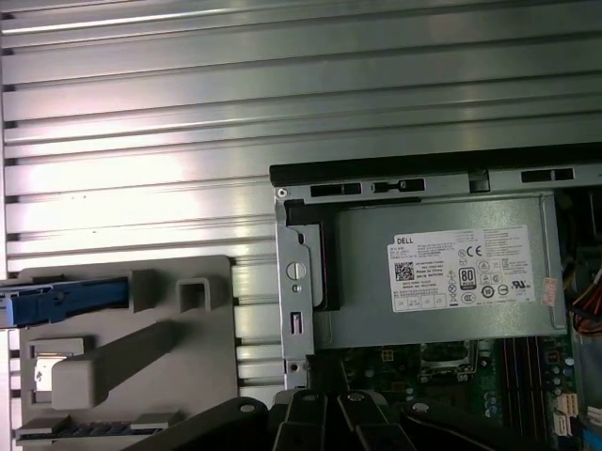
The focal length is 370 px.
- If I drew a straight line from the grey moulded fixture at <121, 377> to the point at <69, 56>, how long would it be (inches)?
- 13.2 inches
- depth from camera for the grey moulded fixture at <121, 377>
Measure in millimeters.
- 266 millimeters
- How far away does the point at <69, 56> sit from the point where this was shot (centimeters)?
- 38.9 centimeters
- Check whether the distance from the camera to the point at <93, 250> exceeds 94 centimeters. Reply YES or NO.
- NO
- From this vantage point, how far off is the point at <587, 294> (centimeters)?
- 29.8 centimeters
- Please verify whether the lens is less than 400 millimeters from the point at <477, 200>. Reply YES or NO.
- YES
